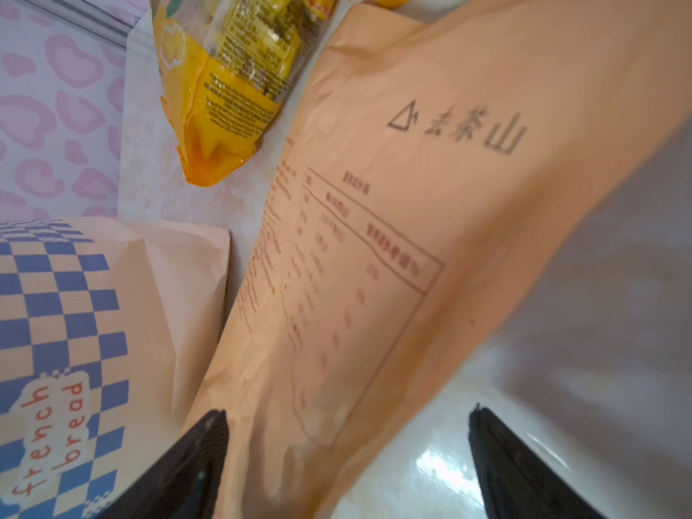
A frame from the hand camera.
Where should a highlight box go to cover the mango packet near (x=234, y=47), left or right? Left.
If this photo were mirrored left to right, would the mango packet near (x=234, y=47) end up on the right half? Yes.
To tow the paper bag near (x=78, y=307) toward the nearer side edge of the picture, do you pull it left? Yes.
